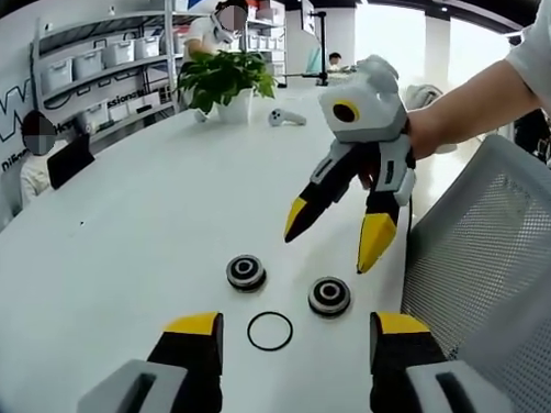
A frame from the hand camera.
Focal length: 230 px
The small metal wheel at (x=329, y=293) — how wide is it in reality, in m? 0.040
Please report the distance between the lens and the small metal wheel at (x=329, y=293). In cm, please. 22.0
